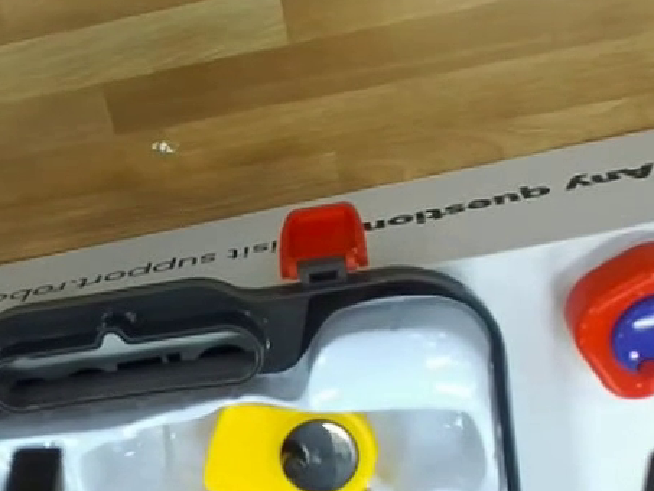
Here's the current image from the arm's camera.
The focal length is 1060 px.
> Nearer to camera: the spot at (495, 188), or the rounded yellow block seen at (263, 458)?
the rounded yellow block seen at (263, 458)
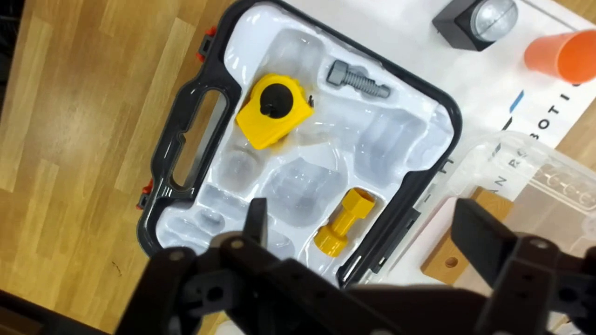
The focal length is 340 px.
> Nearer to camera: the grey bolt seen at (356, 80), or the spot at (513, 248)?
the spot at (513, 248)
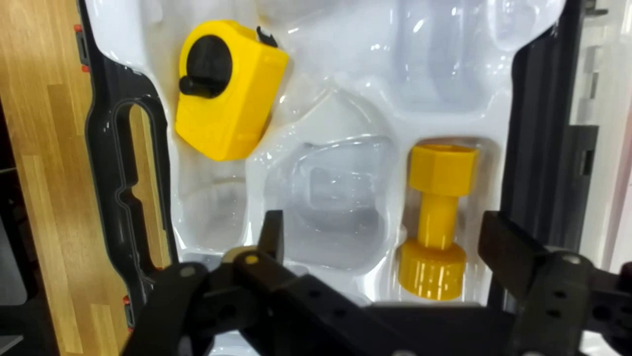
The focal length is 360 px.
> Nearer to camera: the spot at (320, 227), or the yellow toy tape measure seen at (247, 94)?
the yellow toy tape measure seen at (247, 94)
